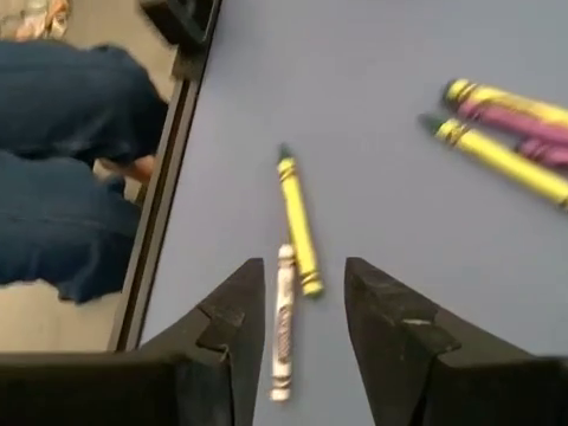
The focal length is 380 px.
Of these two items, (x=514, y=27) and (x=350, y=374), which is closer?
(x=350, y=374)

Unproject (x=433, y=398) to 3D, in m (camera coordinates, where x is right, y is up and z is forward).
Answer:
(0.023, -0.029, 0.060)

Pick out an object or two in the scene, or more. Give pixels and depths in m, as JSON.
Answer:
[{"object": "yellow crayon", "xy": [297, 225], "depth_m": 0.214}, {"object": "white crayon", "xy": [282, 320], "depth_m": 0.204}]

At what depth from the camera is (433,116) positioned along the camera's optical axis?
21.6cm

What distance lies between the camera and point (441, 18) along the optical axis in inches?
9.11

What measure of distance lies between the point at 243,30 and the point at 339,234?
0.167m

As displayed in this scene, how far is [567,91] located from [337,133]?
0.386 feet

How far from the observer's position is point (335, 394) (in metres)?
0.191

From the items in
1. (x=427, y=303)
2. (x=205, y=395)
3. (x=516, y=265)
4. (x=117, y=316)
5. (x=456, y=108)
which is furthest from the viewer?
(x=117, y=316)

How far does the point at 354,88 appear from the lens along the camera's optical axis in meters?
0.235

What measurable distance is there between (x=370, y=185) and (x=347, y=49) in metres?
0.093

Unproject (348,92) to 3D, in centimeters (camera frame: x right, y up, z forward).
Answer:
(3.9, 7.3, 23.5)

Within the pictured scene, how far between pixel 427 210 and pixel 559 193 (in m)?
0.058

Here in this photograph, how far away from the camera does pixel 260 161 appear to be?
0.787ft

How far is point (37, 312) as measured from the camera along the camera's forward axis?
44.83 inches

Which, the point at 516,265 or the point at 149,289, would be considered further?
the point at 149,289

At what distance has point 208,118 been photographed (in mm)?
261

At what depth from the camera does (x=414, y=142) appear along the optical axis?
0.215 m
